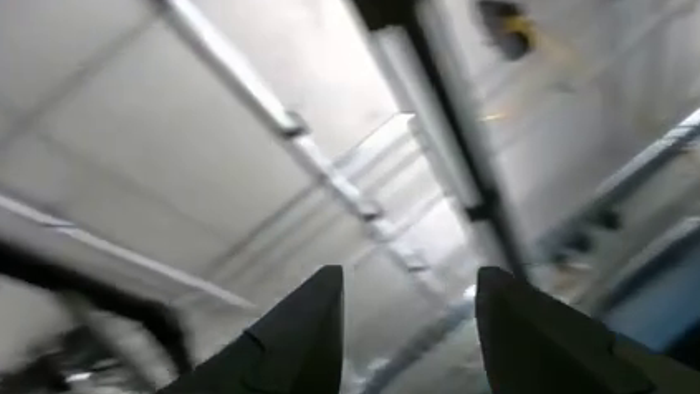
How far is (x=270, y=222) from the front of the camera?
9.628ft

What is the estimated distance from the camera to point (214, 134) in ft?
7.788

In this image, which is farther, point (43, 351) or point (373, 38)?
point (43, 351)

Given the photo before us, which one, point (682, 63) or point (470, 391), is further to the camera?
point (470, 391)

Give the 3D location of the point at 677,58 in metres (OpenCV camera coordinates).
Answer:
(2.302, -0.971, 3.711)

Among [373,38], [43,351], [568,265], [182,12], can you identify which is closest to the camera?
[373,38]

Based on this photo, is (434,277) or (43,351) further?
(434,277)

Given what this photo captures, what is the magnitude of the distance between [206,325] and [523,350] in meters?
3.368

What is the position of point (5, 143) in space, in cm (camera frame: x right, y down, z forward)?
(-124.9, -19.5, 194.5)

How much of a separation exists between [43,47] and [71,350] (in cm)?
148.9

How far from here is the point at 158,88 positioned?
210.2cm

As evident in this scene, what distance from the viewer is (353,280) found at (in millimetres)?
3658

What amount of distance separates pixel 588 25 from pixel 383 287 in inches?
85.18

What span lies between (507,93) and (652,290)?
284.3cm

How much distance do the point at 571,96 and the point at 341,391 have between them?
8.669 feet

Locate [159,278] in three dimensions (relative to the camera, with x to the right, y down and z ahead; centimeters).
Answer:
(-97.9, 42.1, 276.8)

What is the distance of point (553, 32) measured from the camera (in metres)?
2.951

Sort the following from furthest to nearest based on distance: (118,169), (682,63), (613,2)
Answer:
(682,63) → (613,2) → (118,169)

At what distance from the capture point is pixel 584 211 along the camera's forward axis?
4.060 meters

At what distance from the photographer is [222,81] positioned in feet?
7.271

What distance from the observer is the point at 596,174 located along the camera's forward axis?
13.923 ft

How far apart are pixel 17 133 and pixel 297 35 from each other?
1119 millimetres

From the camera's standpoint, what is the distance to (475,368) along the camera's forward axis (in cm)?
494.4
